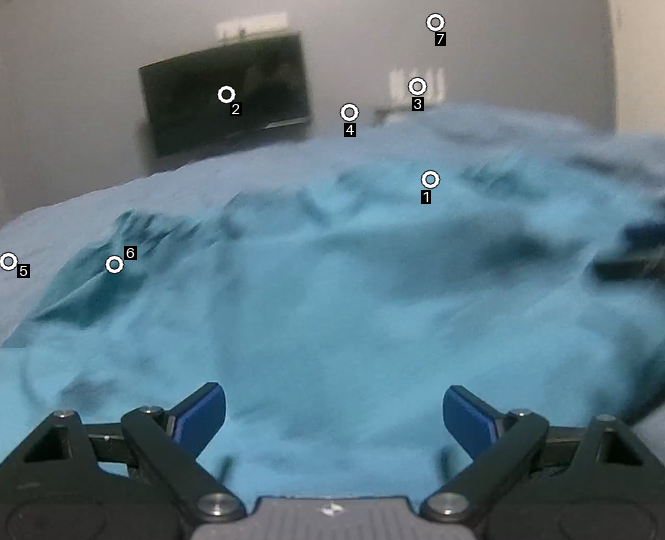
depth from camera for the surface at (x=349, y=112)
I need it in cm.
191
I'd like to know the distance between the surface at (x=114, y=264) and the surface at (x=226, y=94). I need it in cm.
164
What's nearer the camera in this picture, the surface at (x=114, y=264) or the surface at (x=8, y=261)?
surface at (x=114, y=264)
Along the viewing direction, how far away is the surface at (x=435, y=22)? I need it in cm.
177
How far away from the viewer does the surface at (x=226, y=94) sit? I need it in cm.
167
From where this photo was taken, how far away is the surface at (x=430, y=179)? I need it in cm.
41
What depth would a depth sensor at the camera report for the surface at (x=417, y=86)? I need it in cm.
190
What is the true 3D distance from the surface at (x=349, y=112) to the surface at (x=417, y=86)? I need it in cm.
41
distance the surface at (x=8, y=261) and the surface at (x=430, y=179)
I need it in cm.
74
